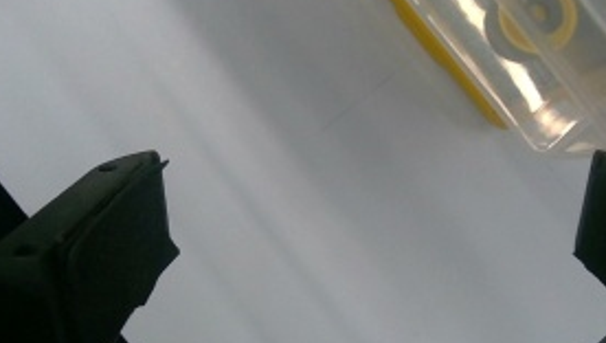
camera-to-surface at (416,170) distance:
38.2 cm
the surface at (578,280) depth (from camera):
38.2 cm
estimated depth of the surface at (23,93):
37.3 cm
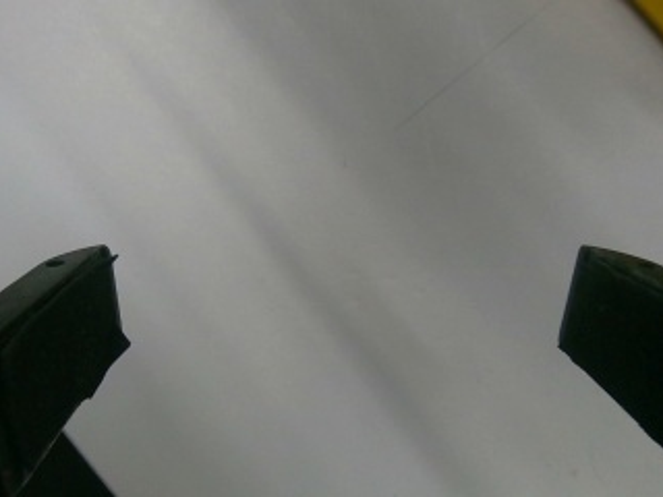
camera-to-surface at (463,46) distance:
21.2 cm
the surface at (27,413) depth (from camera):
6.0 cm
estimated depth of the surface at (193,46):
20.7 cm
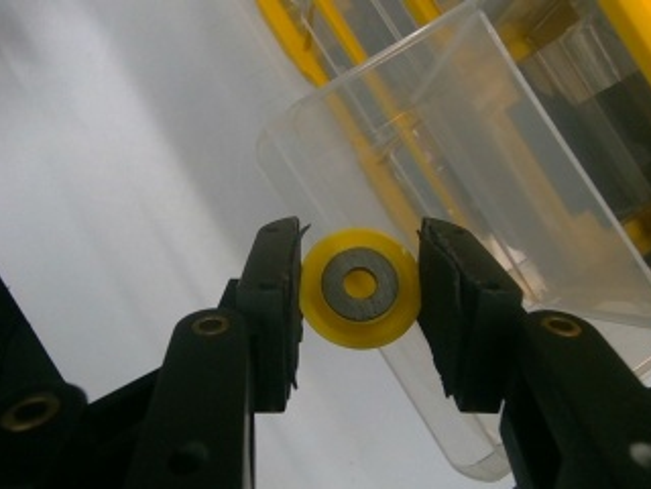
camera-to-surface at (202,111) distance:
41.1 cm
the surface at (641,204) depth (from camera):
21.8 cm
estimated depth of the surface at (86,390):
38.3 cm
